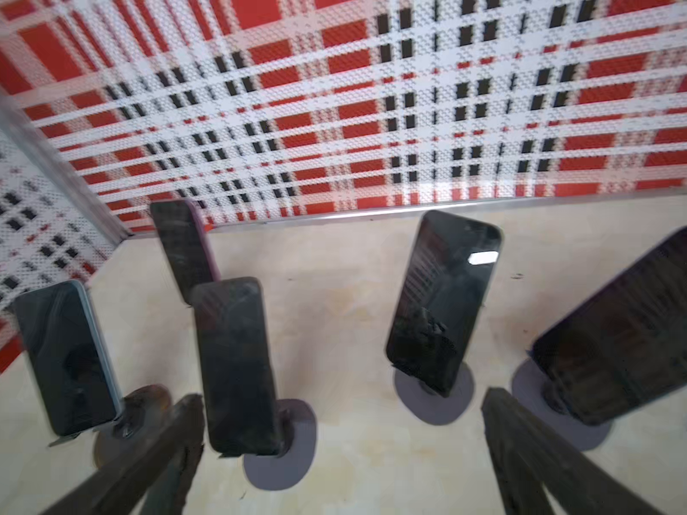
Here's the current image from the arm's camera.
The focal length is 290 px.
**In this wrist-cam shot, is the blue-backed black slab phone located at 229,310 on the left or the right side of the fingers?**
left

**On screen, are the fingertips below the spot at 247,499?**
no

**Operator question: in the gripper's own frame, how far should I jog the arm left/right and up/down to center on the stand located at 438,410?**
right: 10.2 centimeters, down: 19.0 centimeters

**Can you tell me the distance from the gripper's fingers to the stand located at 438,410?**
roughly 25.6 centimeters

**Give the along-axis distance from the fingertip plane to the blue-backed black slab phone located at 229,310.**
roughly 14.8 centimeters

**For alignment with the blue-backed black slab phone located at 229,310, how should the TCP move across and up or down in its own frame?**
left: 10.0 centimeters, down: 7.4 centimeters

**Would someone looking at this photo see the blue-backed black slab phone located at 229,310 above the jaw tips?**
yes

